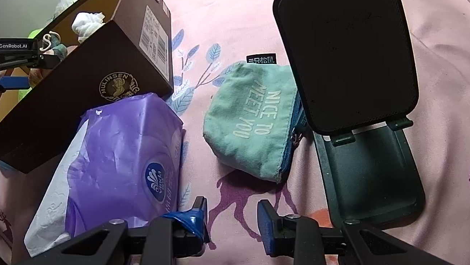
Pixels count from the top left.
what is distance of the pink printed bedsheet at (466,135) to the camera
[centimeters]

Somewhere near 15.1cm.

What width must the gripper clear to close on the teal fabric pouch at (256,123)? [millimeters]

Maybe 80mm.

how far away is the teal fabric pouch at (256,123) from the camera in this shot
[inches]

Depth: 8.5in.

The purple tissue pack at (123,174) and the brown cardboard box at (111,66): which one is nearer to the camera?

The purple tissue pack is closest.

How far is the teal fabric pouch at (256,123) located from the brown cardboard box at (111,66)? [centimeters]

roughly 15.4cm

